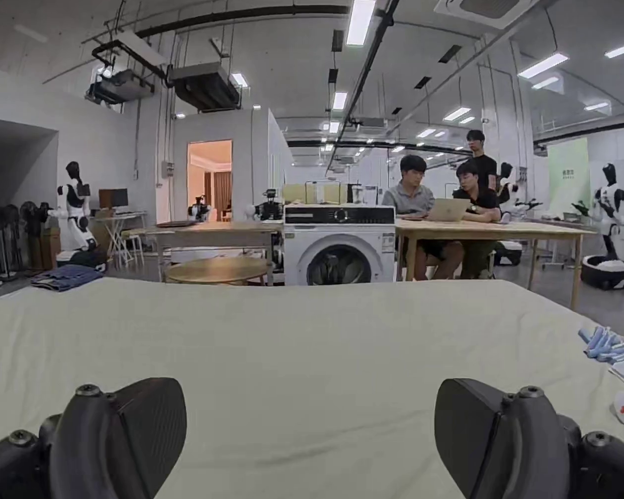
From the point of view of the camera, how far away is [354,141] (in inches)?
306.89

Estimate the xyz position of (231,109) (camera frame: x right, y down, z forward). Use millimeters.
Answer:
(-1863, -3285, 5924)

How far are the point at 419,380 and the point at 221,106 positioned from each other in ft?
21.716

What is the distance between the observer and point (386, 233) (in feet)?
4.699

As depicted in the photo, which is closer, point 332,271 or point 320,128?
point 332,271

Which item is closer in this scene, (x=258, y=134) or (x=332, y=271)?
(x=332, y=271)

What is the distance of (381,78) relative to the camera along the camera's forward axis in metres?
7.660

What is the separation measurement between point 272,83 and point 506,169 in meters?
7.032

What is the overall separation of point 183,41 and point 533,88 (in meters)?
8.813

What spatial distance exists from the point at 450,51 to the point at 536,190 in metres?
4.239

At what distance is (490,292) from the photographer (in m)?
0.856

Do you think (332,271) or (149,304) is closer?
(149,304)

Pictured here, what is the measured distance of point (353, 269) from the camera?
59.54 inches

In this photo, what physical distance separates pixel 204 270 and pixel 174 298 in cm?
101.6

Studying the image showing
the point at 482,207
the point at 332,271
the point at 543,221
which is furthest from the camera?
the point at 543,221

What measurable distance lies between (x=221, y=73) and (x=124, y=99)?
240.9cm

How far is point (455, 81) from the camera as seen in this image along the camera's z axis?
20.283ft

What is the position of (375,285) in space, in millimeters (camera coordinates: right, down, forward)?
(228, 129, 992)

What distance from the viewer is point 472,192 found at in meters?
2.071

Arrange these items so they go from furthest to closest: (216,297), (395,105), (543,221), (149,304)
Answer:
(395,105)
(543,221)
(216,297)
(149,304)

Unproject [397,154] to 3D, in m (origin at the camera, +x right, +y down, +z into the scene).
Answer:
(2.502, -2.799, 7.788)

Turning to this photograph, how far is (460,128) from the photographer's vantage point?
24.071 ft

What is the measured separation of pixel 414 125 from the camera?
770.3 cm
